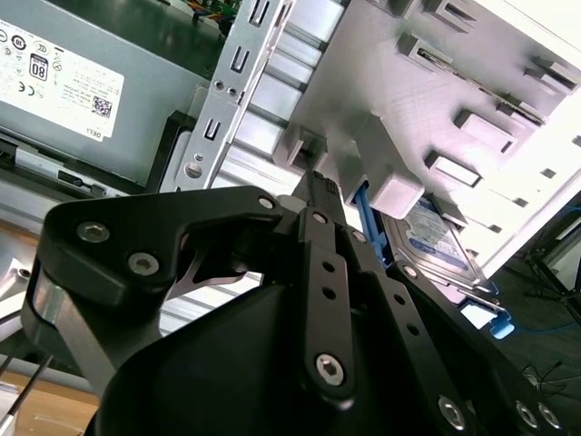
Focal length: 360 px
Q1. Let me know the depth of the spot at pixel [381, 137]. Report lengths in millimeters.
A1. 294 mm

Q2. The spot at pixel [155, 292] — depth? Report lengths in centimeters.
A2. 7.1 cm

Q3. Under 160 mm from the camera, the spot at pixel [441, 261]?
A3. no

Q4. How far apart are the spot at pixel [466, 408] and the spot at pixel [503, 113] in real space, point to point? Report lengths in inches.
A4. 13.5 in

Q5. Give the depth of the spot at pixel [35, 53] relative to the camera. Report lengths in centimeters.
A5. 18.1 cm

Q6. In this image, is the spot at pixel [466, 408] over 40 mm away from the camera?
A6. yes

